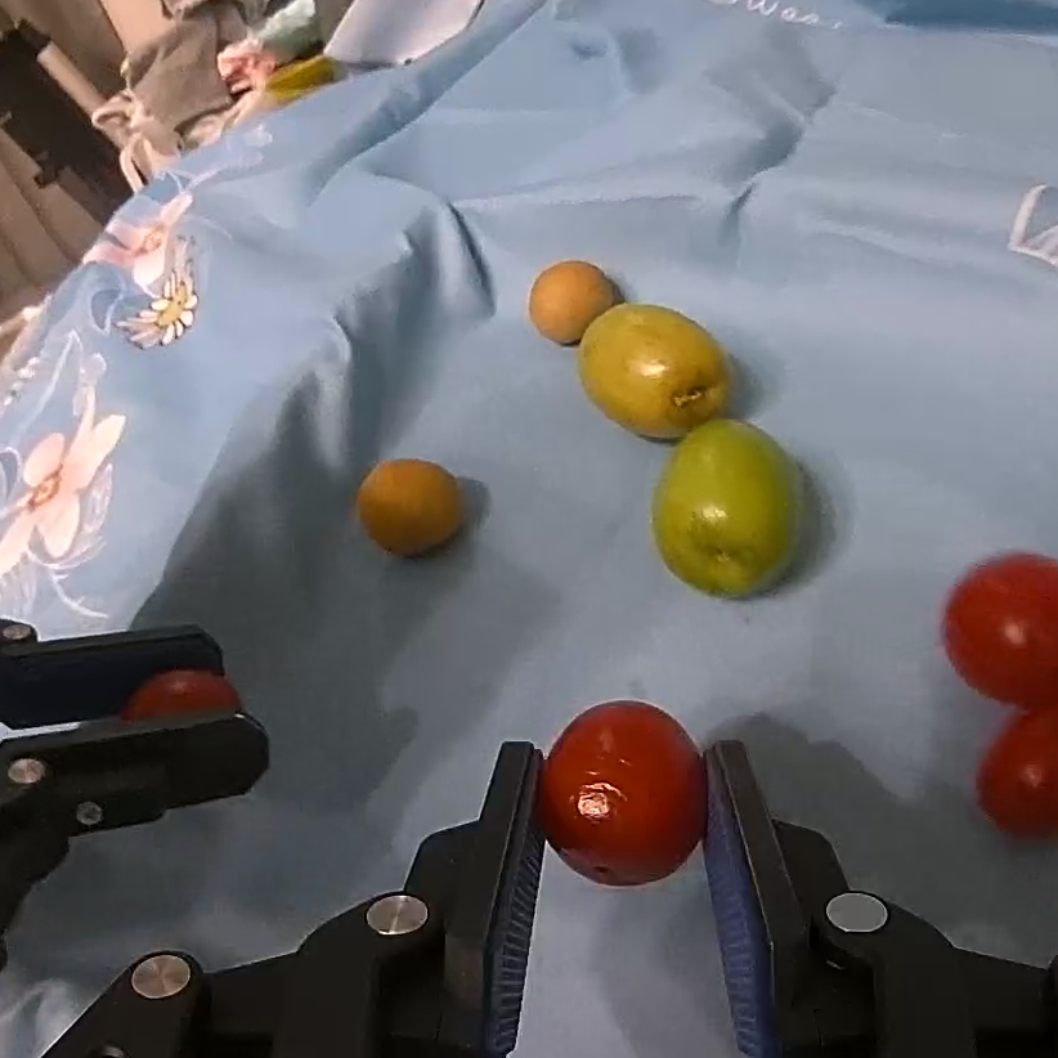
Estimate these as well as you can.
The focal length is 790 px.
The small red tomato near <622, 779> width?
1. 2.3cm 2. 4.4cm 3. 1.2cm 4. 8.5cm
1
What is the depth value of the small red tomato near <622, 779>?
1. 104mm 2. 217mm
1
